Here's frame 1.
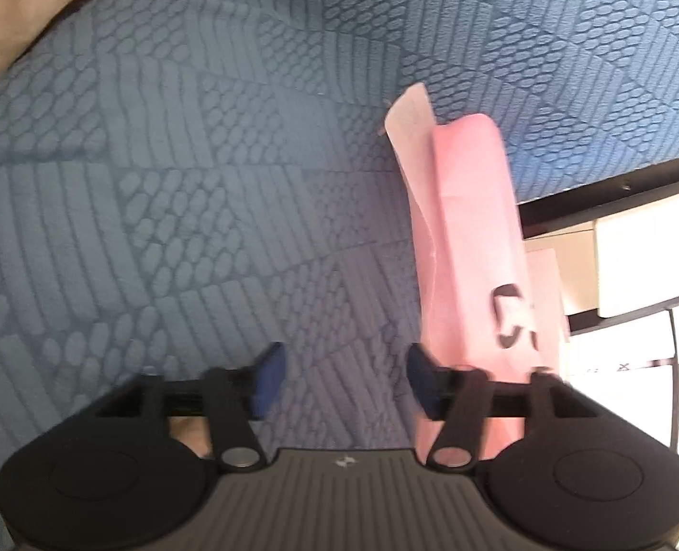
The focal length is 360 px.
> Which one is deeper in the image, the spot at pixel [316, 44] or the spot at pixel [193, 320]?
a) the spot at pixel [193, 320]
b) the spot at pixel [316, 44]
b
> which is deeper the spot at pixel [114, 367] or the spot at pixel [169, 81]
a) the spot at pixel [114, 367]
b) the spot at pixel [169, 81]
b
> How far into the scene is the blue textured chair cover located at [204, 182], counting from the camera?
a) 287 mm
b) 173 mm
b
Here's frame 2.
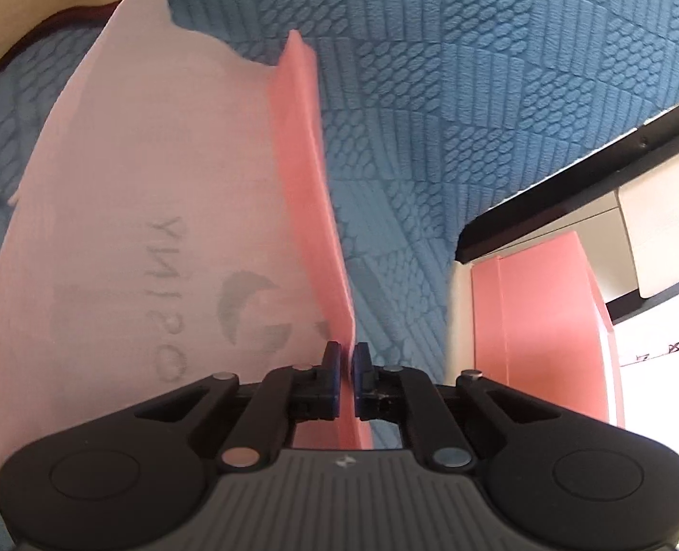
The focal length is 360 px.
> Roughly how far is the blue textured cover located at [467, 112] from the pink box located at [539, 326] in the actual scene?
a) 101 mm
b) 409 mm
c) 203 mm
c
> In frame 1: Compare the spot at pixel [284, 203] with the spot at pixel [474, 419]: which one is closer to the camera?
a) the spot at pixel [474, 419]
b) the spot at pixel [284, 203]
a
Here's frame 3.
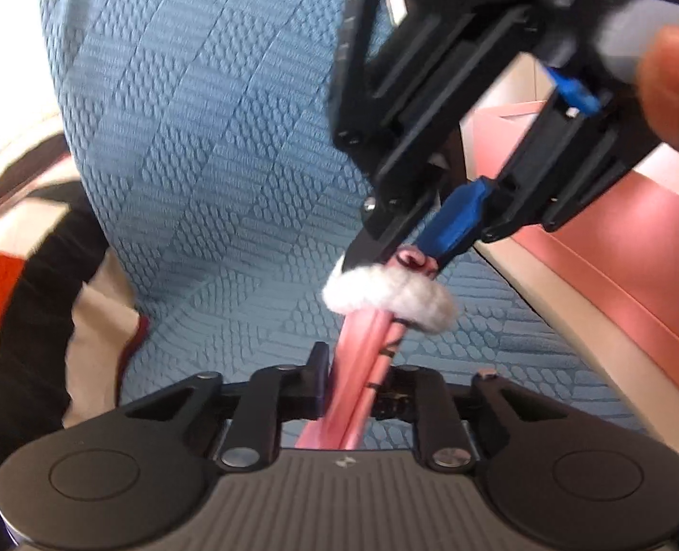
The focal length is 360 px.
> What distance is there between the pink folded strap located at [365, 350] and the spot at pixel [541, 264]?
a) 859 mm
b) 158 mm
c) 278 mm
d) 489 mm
c
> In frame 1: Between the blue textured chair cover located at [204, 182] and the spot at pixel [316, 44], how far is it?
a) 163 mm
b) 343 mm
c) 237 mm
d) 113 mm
a
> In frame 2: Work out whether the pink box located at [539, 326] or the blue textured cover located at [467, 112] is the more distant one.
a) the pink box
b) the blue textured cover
a
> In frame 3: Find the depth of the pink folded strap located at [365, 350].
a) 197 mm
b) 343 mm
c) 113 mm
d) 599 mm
c
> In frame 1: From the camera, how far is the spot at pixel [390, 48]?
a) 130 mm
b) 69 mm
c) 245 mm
c
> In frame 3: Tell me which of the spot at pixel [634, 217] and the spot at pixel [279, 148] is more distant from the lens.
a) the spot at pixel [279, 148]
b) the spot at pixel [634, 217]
a
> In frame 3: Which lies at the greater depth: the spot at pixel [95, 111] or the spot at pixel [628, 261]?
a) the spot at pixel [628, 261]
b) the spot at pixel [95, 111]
b
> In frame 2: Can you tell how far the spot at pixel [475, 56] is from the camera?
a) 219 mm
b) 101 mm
a
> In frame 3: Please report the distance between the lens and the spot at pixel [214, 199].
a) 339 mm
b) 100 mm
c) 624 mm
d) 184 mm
a
